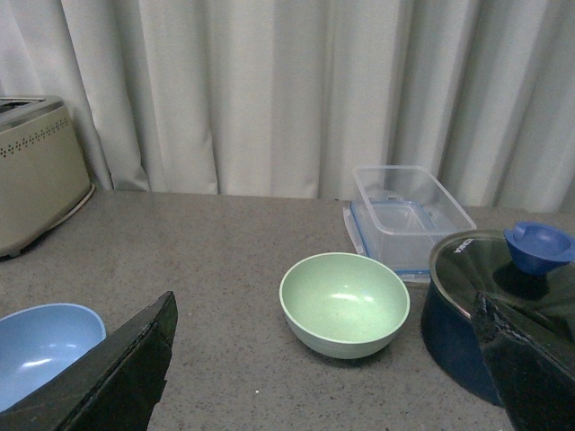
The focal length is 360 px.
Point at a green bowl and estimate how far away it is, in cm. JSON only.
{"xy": [344, 301], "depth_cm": 43.0}
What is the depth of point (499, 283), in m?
0.35
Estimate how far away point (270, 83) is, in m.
0.58
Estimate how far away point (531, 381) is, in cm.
7.8
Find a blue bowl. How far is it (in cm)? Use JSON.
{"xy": [540, 247], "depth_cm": 31.8}
